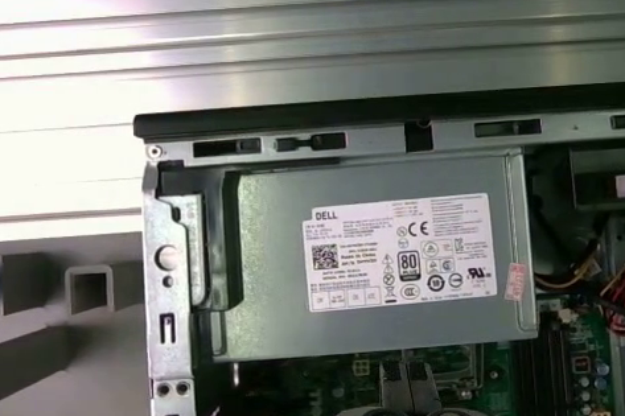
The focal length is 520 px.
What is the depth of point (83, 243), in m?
0.366
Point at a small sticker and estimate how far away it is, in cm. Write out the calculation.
Pixel: (517, 281)
Edges: (513, 300), (518, 263)
Apparent size = √((518 − 513)² + (300 − 263)²) = 37 px
Physical size ≈ 1.5 cm
Depth = focal length × physical size ÷ apparent size = 520 × 1.5 ÷ 37 = 21.1 cm
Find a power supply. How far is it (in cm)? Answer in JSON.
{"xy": [266, 312], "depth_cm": 21.2}
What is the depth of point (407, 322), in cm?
21.4
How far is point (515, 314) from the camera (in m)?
0.214
